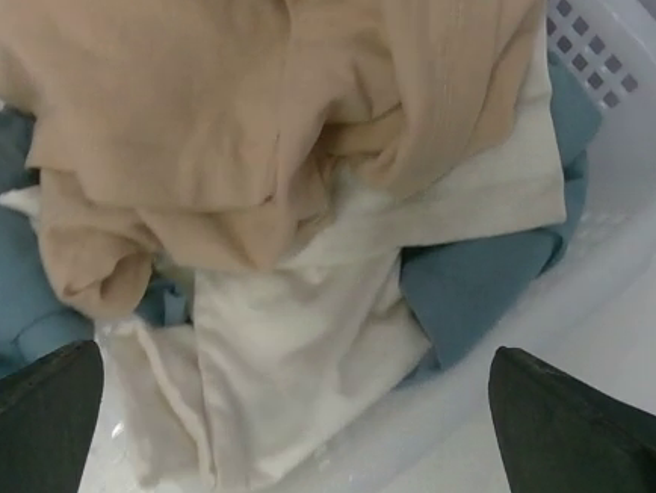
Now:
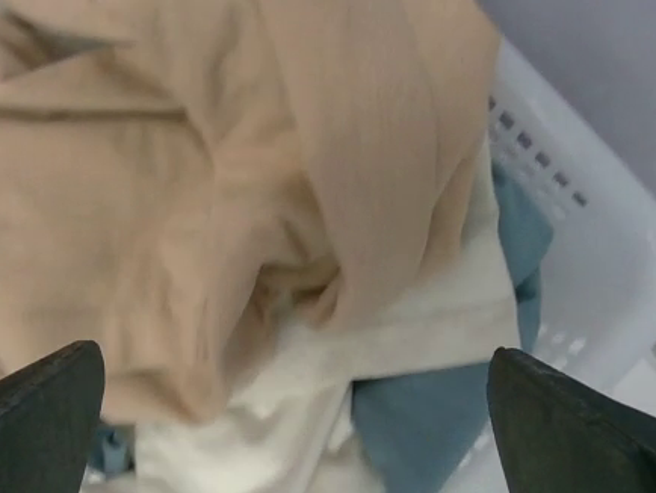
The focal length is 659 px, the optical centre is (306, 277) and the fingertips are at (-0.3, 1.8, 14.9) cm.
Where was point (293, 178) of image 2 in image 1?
[366, 30]
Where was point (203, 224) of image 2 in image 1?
[276, 78]
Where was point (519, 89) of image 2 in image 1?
out of view
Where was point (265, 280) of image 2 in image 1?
[329, 139]
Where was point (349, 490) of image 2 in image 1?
[395, 343]
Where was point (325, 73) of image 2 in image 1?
out of view
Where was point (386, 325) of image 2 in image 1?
[438, 199]
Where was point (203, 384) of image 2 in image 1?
[265, 228]
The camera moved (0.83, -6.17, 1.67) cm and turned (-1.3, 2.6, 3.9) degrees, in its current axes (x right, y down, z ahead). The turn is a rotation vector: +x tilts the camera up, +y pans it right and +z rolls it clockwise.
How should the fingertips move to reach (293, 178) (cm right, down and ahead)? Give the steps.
Match in image 1: (366, 30)
Lens distortion: small
Without the rotation = (366, 30) rotated by (1.3, -2.6, -3.9) degrees = (319, 11)
Shift in y = 11 - 178 = -167 px
Pixels from centre = 11 - 277 = -266 px
Depth = (focal length · move down - pixels from centre · move ahead) / shift = (659 · (-6.17) - (-266) · 1.67) / (-167) = (-4066.03 - (-444.22)) / (-167) = -3621.81 / (-167) = 21.7 cm
Right of the camera = (x - centre x) · depth / focal length = (293 - 306) · 21.7 / 659 = -0.4 cm
Down from the camera = (y - centre y) · depth / focal length = (178 - 277) · 21.7 / 659 = -3.3 cm
From the fingertips = (right, down, depth) - fingertips = (-0.4, -3.3, 21.7) - (-0.3, 1.8, 14.9) = (-0.1, -5.1, 6.8) cm
Between the fingers? no
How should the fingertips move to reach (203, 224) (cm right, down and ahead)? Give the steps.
Match in image 1: (276, 78)
Lens distortion: small
Without the rotation = (276, 78) rotated by (1.3, -2.6, -3.9) degrees = (232, 64)
Shift in y = 64 - 224 = -160 px
Pixels from centre = 64 - 277 = -213 px
Depth = (focal length · move down - pixels from centre · move ahead) / shift = (659 · (-6.17) - (-213) · 1.67) / (-160) = (-4066.03 - (-355.71)) / (-160) = -3710.32 / (-160) = 23.2 cm
Right of the camera = (x - centre x) · depth / focal length = (203 - 306) · 23.2 / 659 = -3.6 cm
Down from the camera = (y - centre y) · depth / focal length = (224 - 277) · 23.2 / 659 = -1.9 cm
From the fingertips = (right, down, depth) - fingertips = (-3.6, -1.9, 23.2) - (-0.3, 1.8, 14.9) = (-3.3, -3.7, 8.3) cm
Between the fingers? no
